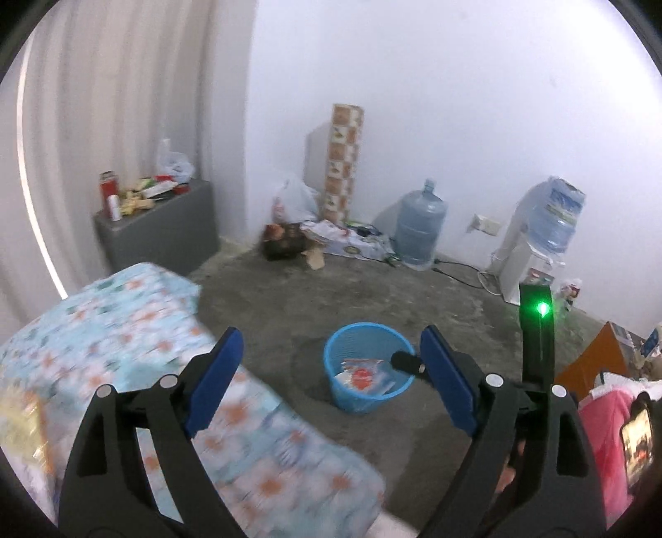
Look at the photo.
Between the surface at [172, 329] and the bed at [137, 331], how far is it? Reply in plain English.
Estimated: 6.5 centimetres.

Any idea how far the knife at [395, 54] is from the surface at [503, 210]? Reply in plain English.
I can't answer that: there isn't a knife in the photo.

What distance is the surface at [195, 204] from the camera at? Reply in plain English.
104.2 centimetres, roughly.

Which of the surface at [238, 222] and the concrete floor at [331, 298] is at the front, depth-wise? Reply in plain English.
Pretty sure it's the concrete floor at [331, 298].

Estimate depth: the surface at [430, 80]. Reply in plain English.
The camera is 102.3 centimetres from the surface at [430, 80].

